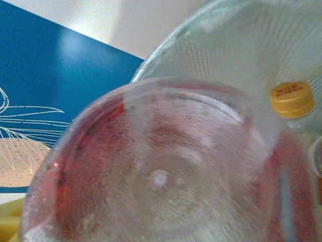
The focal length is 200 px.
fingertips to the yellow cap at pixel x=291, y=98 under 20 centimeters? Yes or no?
Yes
